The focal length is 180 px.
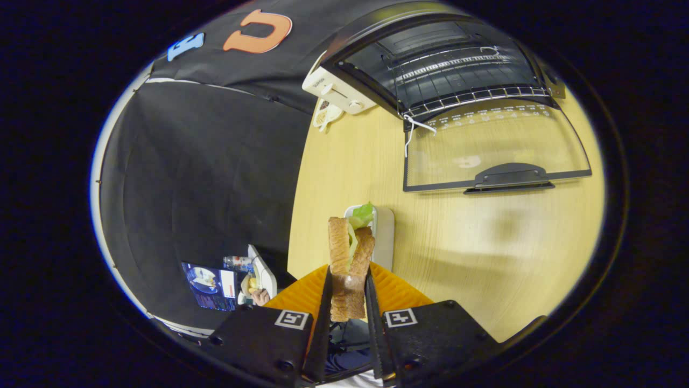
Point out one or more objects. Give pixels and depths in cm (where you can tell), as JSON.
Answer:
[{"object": "white tray", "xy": [385, 237]}, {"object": "sandwich", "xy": [349, 264], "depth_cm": 12.3}]

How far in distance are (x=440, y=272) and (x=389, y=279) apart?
0.508 feet

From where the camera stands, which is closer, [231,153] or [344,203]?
[344,203]

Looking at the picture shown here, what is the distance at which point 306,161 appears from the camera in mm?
618

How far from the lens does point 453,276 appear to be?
192 millimetres

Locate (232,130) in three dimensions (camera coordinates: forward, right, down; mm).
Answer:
(655, -564, -395)

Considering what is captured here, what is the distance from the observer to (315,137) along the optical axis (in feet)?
1.909

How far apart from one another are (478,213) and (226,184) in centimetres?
91.0

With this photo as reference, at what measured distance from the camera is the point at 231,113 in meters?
0.624

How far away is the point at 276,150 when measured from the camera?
2.639 ft

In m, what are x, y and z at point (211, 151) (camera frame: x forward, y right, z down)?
(0.613, -0.651, -0.270)

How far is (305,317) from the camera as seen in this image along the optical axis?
0.062m

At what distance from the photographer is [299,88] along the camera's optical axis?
2.124 feet

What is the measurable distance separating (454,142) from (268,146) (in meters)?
0.815

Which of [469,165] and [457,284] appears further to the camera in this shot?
[469,165]

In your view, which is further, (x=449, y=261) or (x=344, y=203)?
(x=344, y=203)

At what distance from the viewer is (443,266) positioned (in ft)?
0.687

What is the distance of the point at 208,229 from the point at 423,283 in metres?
0.901
